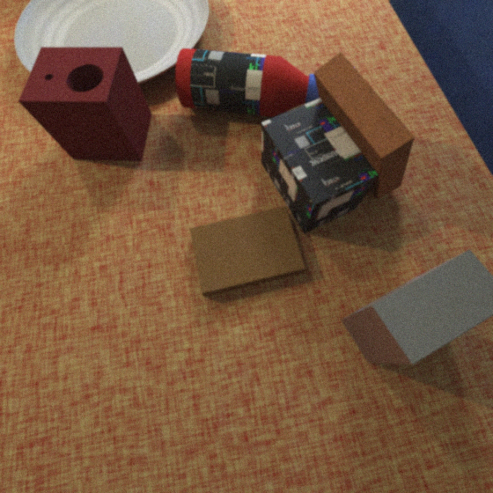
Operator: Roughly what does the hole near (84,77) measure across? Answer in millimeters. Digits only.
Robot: 32
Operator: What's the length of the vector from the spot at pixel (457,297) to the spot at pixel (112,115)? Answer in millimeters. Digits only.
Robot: 295
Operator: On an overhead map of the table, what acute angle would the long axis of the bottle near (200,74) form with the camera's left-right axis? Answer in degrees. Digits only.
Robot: 10
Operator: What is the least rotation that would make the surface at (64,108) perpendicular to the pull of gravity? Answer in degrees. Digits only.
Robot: 90
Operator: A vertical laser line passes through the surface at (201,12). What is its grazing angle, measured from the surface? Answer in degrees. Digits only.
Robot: 57
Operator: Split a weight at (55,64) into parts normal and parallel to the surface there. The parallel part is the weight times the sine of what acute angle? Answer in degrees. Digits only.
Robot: 0
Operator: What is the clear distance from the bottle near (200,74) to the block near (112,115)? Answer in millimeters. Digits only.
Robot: 39
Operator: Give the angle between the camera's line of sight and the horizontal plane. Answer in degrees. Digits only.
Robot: 69
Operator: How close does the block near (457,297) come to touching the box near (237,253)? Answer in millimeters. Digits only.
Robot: 50
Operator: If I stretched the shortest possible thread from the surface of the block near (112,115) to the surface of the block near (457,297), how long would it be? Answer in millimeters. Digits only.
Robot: 255
